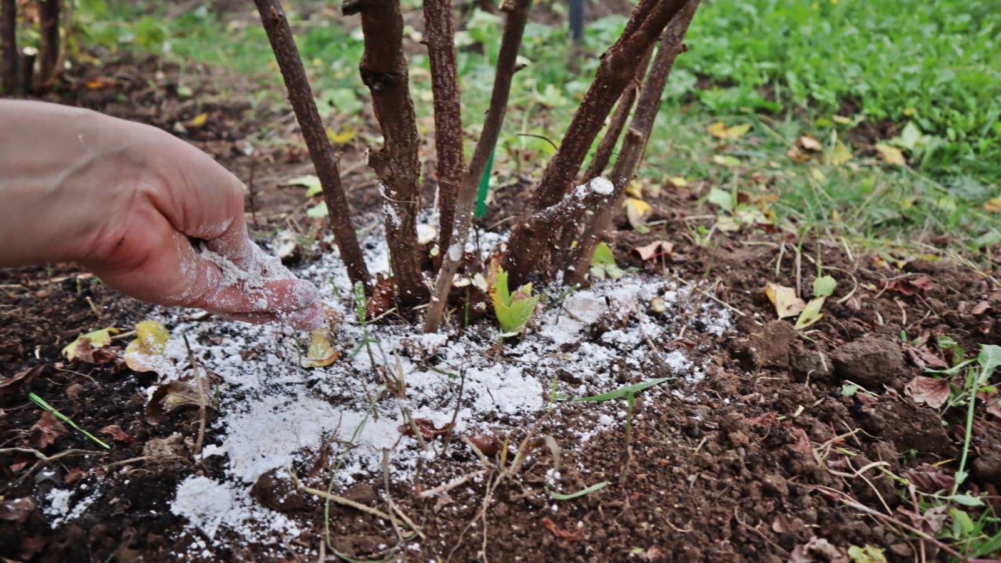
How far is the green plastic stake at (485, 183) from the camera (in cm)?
62.5
